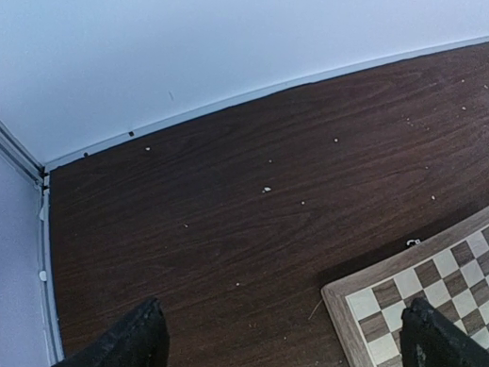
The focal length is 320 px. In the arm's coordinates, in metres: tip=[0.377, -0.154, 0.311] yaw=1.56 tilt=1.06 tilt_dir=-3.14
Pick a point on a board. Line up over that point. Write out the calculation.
Board: pixel (471, 272)
Spot straight below the gripper: (289, 347)
Offset right in the image ≈ 0.241 m
Offset up in the image ≈ 0.073 m
Image right, in the arm's axes = (cos(yaw), sin(yaw)) = (cos(1.56), sin(1.56)) = (0.011, 1.000)
Image up, in the arm's axes = (-sin(yaw), cos(yaw)) = (-1.000, 0.011)
Move = offset right × image right + offset up × image up = 0.241 × (0.011, 1.000) + 0.073 × (-1.000, 0.011) = (-0.070, 0.242) m
Target = tip + move = (0.377, -0.154) + (-0.070, 0.242) = (0.307, 0.088) m
Length of the move = √((-0.070)² + 0.242²) = 0.252 m
Lined up to begin with (within 0.02 m)? 0.252 ≥ 0.02, so no
